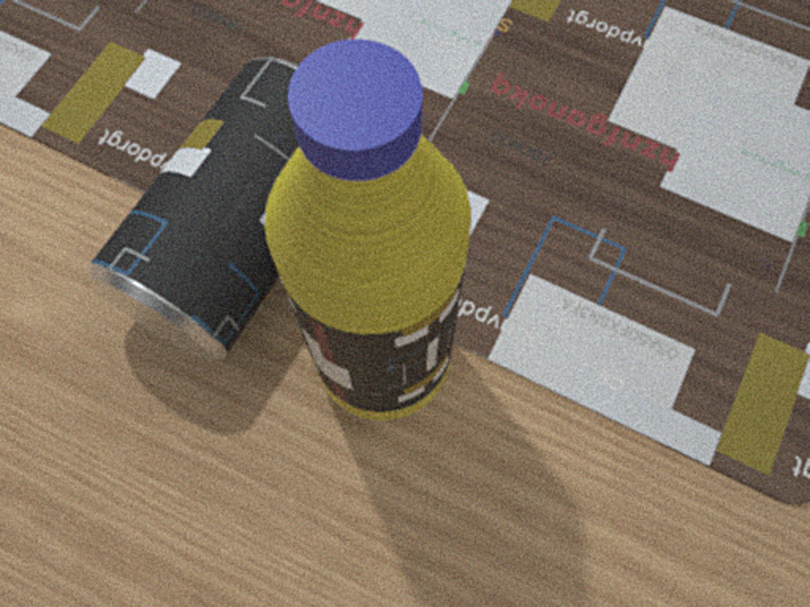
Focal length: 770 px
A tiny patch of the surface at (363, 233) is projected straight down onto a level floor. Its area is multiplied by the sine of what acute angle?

25 degrees

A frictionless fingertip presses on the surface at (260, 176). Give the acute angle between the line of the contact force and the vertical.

28 degrees

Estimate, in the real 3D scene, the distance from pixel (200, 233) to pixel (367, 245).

12.3 cm

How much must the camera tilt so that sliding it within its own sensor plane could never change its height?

22 degrees

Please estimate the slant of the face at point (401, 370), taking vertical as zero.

0 degrees

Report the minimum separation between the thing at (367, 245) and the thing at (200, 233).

2.1 cm

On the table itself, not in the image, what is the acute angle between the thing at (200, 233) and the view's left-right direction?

61 degrees

